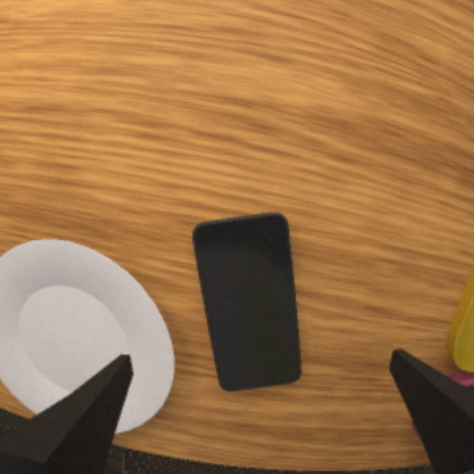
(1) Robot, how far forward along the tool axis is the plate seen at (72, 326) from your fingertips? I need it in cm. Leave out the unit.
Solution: 12.7
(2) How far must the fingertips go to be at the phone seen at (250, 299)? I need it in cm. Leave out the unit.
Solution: 13.1
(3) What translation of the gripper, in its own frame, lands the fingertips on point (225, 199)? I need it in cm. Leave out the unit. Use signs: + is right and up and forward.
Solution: -2.0, 4.9, 13.9
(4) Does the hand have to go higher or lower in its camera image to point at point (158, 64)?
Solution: up
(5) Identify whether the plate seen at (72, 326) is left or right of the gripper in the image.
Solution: left
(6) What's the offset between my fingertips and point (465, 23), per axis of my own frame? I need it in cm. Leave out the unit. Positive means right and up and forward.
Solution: 19.7, 22.1, 15.2
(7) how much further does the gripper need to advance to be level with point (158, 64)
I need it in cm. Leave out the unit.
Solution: 14.1
